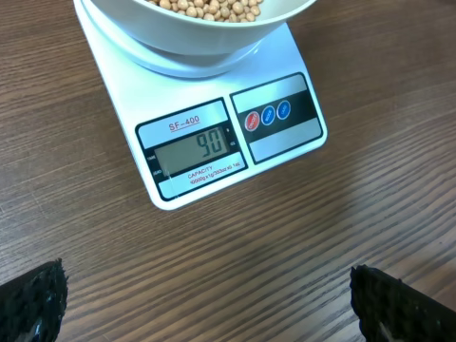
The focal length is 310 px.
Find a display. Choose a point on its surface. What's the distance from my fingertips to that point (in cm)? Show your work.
Where the fingertips would meet: pixel (213, 281), depth ≈ 9.5 cm
Display: pixel (199, 147), depth ≈ 21.8 cm
Forward = object depth - fingertip depth = 21.8 - 9.5 = 12.3 cm
Right of the fingertips ≈ -1.1 cm
Down from the fingertips ≈ -5.1 cm
Straight-line distance = sqrt(forward^2 + right^2 + down^2) = sqrt(12.3^2 + (-1.1)^2 + (-5.1)^2) = 13.4 cm
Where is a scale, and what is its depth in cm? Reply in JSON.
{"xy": [220, 117], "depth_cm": 22.4}
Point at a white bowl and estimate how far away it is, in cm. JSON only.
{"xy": [182, 34], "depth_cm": 15.1}
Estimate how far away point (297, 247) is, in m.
0.246
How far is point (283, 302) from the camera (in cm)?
23.6
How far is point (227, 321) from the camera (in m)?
0.223
